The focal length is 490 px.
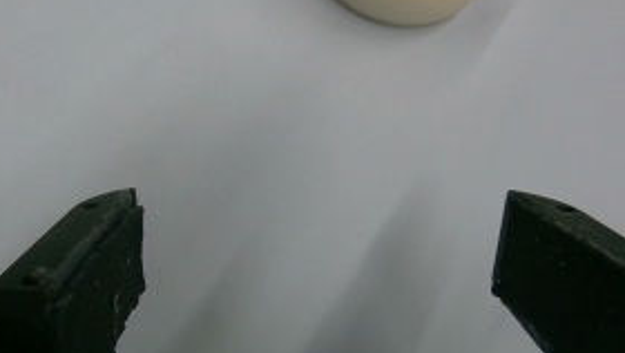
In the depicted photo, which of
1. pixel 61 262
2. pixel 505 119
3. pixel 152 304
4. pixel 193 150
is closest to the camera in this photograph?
pixel 61 262

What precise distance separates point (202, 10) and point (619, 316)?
0.511 feet

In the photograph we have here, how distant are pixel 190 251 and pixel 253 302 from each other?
0.076 feet

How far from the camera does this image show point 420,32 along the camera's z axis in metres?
0.183

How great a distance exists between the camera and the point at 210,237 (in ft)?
0.456

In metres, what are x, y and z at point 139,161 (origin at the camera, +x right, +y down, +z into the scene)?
(-0.053, -0.004, 0.146)

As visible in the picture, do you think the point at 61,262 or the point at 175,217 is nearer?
the point at 61,262

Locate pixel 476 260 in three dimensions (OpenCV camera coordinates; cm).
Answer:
(4.8, 2.5, 14.7)

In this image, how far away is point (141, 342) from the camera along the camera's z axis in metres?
0.124

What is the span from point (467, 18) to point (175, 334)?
5.98 inches

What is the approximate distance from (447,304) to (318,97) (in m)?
0.077

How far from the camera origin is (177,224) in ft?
0.457

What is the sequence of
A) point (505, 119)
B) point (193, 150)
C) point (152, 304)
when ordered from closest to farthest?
1. point (152, 304)
2. point (193, 150)
3. point (505, 119)

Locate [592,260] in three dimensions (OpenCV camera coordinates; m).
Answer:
(0.042, 0.013, 0.076)

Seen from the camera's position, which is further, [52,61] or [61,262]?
[52,61]

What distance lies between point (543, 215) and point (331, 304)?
6.6cm

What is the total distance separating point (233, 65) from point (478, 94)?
8.6 cm

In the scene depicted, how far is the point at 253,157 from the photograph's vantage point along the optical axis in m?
0.152

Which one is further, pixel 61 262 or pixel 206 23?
pixel 206 23

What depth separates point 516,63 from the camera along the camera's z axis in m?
0.182

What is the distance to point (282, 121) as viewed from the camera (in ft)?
0.520

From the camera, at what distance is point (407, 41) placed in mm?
180

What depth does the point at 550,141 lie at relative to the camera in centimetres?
16.9
